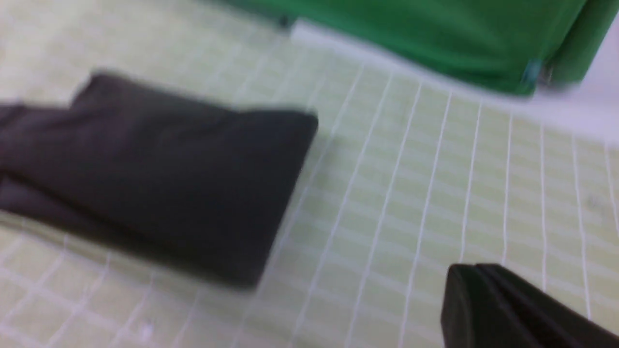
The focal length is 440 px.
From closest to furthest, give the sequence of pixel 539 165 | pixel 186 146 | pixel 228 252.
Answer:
pixel 228 252 → pixel 186 146 → pixel 539 165

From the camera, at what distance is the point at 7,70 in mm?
591

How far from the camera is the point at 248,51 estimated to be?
0.695 metres

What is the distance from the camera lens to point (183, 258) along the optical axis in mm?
432

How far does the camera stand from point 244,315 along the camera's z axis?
0.425 m

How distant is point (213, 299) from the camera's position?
1.410 ft

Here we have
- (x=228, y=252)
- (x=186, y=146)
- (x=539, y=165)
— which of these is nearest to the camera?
(x=228, y=252)

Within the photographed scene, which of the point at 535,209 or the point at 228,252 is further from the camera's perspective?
the point at 535,209

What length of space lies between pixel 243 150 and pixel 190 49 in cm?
25.9

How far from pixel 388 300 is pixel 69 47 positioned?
568 mm

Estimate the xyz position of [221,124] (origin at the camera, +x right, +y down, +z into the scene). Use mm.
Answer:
(-118, -70, 536)

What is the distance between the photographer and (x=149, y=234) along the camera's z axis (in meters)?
0.429

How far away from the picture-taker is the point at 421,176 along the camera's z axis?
1.915ft

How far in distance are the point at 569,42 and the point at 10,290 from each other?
30.97 inches

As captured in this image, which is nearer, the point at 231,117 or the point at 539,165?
the point at 231,117

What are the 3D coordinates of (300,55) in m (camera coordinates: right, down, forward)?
(-0.029, -0.205, 0.710)

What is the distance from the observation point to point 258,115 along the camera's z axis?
1.790 ft

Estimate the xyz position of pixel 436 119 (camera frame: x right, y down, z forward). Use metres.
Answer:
(0.179, -0.095, 0.665)

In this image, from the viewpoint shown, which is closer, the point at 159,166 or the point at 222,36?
the point at 159,166

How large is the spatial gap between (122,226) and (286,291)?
17.4cm

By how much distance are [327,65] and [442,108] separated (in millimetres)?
194

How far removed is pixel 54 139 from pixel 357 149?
1.181 feet

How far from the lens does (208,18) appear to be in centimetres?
73.0
